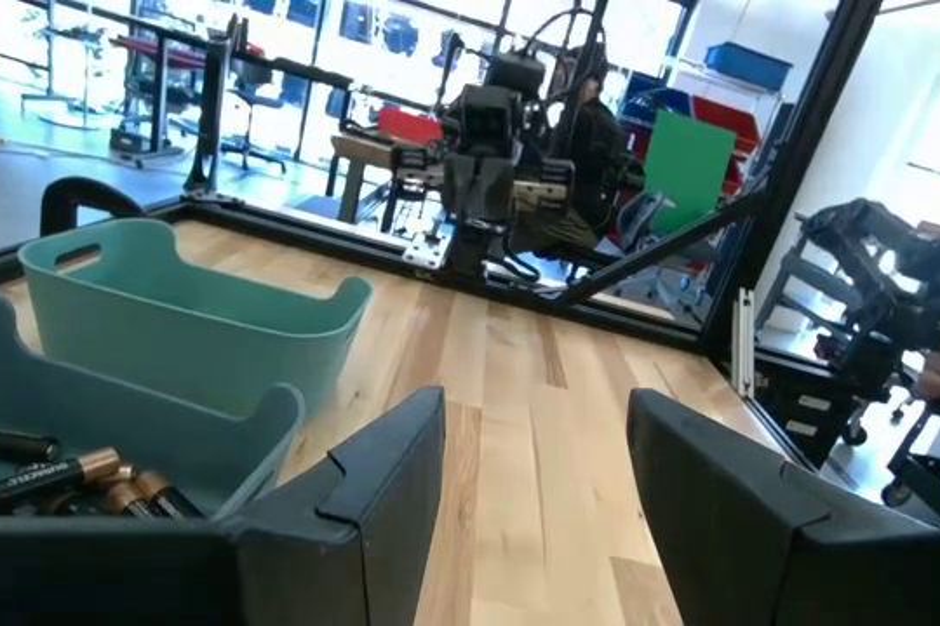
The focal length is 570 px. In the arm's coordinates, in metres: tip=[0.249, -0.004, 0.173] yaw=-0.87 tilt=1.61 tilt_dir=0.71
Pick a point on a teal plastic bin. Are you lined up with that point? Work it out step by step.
Teal plastic bin: at (155, 320)
Going straight down, the gripper lands: below the image
Gap right in the image ≈ -0.187 m
Gap up in the image ≈ 0.208 m
Image right, in the arm's axes = (cos(yaw), sin(yaw)) = (cos(-0.87), sin(-0.87)) = (0.645, -0.764)
Image up, in the arm's axes = (-sin(yaw), cos(yaw)) = (0.764, 0.645)
Move = gap right × image right + gap up × image up = -0.187 × (0.645, -0.764) + 0.208 × (0.764, 0.645) = (0.038, 0.277) m
Target = tip + move = (0.249, -0.004) + (0.038, 0.277) = (0.287, 0.273) m
Length of the move = √(0.038² + 0.277²) = 0.280 m
Lined up (within 0.02 m)? 0.280 ≥ 0.02, so no
